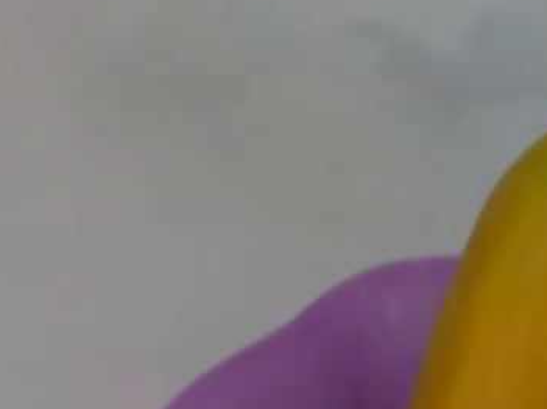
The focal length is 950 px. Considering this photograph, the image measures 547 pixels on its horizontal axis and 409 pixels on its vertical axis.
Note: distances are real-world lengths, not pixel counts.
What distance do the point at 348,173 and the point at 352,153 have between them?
0.033 feet

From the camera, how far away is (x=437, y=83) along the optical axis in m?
0.375

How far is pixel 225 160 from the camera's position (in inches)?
14.38

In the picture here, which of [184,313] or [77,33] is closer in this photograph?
[184,313]

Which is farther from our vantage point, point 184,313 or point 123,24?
point 123,24

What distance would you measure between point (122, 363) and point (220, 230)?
0.061m

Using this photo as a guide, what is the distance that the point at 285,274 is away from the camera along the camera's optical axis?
0.330 metres

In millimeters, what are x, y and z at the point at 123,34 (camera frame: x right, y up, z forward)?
(-66, 75, 416)

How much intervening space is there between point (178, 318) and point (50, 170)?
0.090m

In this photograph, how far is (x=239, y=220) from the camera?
34.8 centimetres

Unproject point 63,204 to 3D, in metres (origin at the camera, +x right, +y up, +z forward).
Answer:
(-0.081, 0.000, 0.362)

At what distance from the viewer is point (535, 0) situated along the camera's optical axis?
0.394 meters

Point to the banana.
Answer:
(525, 355)

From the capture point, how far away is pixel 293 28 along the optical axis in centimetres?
40.5

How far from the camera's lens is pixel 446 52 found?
1.262 ft

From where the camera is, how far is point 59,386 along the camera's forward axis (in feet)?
1.032

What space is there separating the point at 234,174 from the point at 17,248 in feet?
0.281
